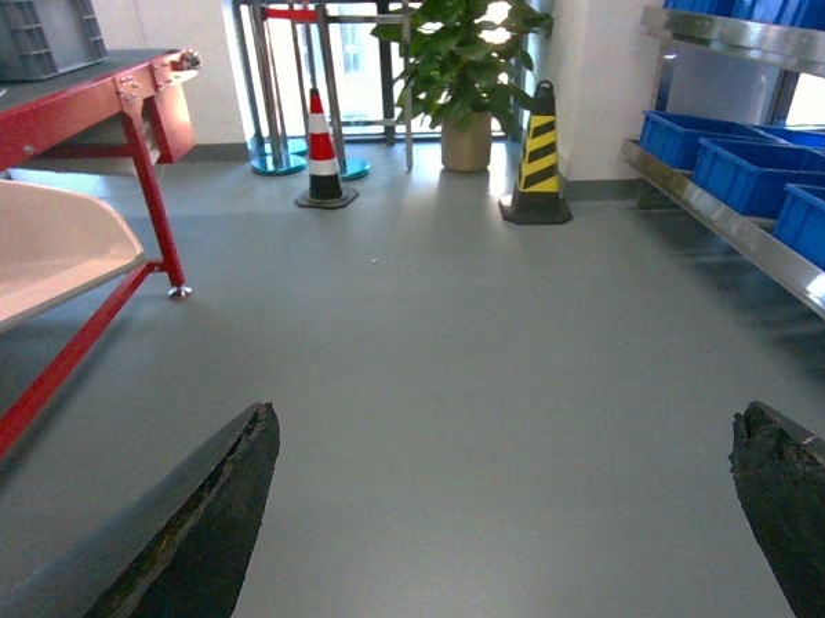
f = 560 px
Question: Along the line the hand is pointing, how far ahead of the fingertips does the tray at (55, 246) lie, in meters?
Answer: Roughly 0.178 meters.

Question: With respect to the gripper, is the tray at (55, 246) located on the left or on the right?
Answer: Left.

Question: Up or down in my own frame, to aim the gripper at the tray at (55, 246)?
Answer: Down.

